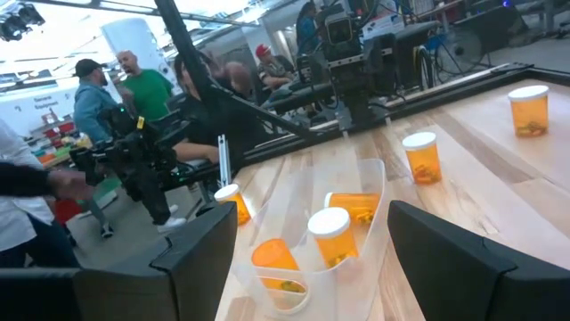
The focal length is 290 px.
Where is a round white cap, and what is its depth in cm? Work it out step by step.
Location: (419, 141)
Edge pixels: (404, 146), (435, 135)
Size in the image = √((435 − 404)² + (146 − 135)²) = 33 px
True size ≈ 4.4 cm
Depth = focal length × true size / size in the image = 290 × 4.4 / 33 = 38.7 cm
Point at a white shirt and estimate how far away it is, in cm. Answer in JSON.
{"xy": [16, 228], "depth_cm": 117.0}
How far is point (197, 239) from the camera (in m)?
0.073
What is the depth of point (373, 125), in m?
0.721
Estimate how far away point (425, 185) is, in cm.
42.1
